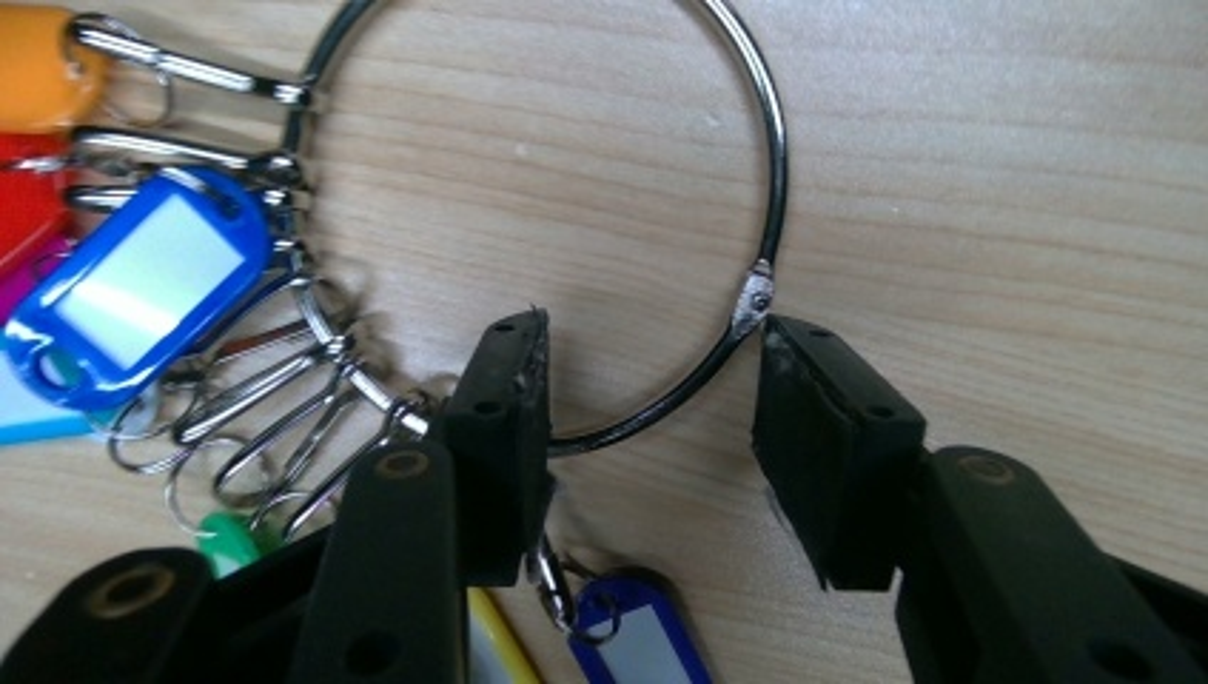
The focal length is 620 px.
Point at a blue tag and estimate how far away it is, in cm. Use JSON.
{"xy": [169, 263], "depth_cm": 10.0}
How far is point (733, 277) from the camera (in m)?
0.108
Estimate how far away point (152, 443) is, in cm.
12.0
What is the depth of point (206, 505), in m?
0.122
